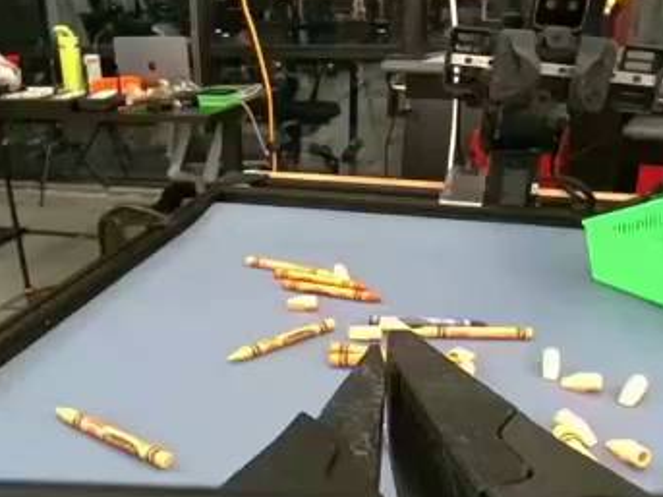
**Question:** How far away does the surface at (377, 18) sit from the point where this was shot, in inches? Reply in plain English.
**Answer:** The surface at (377, 18) is at a depth of 134.5 in.

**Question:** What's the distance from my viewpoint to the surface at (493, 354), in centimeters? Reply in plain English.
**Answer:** In this image, the depth of the surface at (493, 354) is roughly 46.3 cm.

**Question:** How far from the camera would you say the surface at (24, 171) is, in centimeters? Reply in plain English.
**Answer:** In this image, the depth of the surface at (24, 171) is roughly 372.9 cm.

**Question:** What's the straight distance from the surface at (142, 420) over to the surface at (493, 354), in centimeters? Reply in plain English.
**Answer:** The segment joining the surface at (142, 420) and the surface at (493, 354) has a length of 25.1 cm.

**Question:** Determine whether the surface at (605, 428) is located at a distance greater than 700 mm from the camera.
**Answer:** No

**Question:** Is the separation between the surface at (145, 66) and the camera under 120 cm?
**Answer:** No

